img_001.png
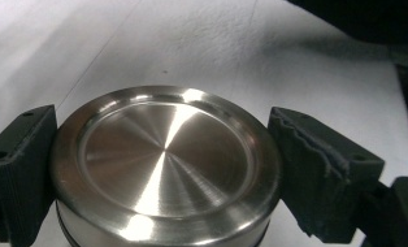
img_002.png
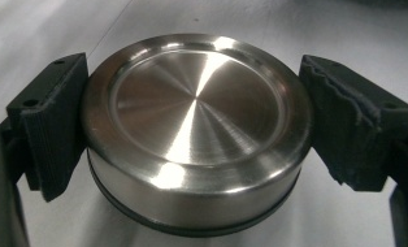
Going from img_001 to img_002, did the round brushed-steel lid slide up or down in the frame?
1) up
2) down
1
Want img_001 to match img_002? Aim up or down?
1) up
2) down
2
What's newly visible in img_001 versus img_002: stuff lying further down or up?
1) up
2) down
1
